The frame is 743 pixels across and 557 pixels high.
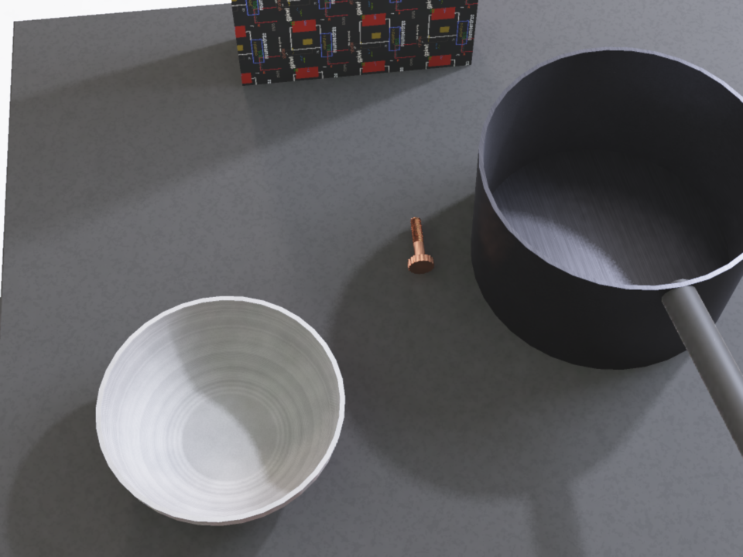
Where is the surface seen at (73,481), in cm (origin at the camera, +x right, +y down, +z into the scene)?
(-19.9, 13.5, 81.2)

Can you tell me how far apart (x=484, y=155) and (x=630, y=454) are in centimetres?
22.8

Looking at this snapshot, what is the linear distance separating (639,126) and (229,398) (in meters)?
0.368

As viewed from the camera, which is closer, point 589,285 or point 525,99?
point 589,285

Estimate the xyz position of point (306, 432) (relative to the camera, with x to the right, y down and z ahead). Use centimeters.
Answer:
(-4.3, 10.3, 81.7)

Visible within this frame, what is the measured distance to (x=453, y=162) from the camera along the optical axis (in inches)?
37.40

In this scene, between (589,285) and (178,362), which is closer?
(589,285)

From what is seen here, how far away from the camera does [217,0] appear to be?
2140 millimetres

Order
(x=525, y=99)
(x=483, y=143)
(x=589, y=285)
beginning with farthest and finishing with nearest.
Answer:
(x=525, y=99) > (x=483, y=143) > (x=589, y=285)

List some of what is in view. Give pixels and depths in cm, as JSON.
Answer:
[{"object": "pot", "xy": [617, 211], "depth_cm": 92.1}]

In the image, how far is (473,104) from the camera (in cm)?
98.0

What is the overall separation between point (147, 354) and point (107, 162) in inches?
7.87

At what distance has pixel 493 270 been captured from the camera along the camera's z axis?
840 millimetres

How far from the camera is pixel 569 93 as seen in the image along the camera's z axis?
2.922ft

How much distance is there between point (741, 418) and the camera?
692 millimetres

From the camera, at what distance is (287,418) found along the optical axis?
2.722 ft

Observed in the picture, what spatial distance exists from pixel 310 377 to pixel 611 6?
1.446 feet

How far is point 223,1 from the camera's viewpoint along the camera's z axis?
213.9cm
